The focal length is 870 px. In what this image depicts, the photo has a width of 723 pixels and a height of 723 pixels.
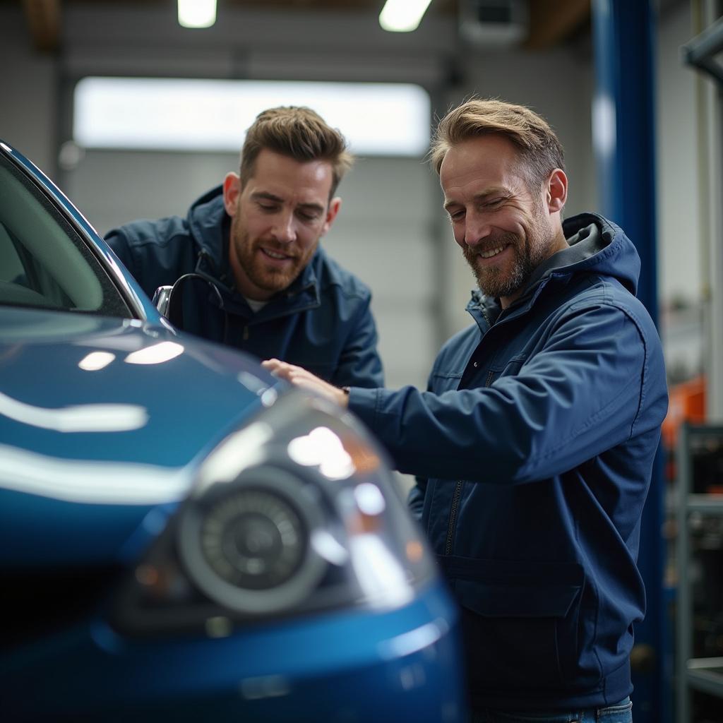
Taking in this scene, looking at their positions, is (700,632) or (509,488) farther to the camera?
(700,632)

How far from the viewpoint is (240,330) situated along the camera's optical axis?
2221 mm

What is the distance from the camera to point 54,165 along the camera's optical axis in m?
9.30

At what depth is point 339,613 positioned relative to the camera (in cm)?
67

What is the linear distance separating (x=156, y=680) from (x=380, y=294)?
909cm

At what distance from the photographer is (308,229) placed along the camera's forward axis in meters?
2.27

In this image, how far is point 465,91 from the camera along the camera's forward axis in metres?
9.94

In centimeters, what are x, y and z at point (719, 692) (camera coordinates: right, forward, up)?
(134, 324, -124)

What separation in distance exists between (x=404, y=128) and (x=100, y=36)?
347cm

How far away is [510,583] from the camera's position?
1.39m

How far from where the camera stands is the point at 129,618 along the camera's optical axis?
639mm

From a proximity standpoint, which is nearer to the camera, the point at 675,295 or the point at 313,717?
the point at 313,717

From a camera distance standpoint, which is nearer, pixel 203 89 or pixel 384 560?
pixel 384 560

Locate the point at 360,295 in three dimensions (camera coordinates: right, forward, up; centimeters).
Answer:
(0, 246, 19)

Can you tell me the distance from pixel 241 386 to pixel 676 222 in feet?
27.8

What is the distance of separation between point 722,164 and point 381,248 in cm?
516

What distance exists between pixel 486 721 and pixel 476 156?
1015 millimetres

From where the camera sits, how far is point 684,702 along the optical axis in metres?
3.40

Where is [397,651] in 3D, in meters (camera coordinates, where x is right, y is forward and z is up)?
(0.03, 0.66, -0.22)

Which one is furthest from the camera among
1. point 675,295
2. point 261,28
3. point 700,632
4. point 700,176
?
point 261,28

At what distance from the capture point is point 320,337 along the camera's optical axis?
2326 millimetres

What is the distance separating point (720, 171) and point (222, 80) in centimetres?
625

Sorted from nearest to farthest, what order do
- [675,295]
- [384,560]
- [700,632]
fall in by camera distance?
1. [384,560]
2. [700,632]
3. [675,295]
